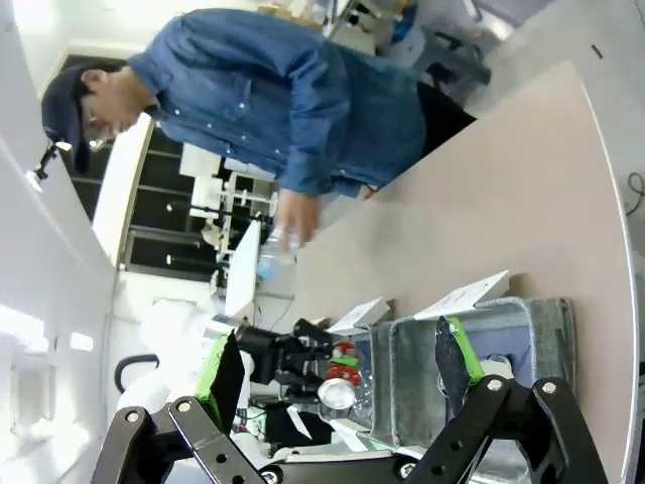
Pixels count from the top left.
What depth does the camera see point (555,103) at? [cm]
43 cm.
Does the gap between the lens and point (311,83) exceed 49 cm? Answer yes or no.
Yes.
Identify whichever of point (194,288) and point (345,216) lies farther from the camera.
Point (194,288).
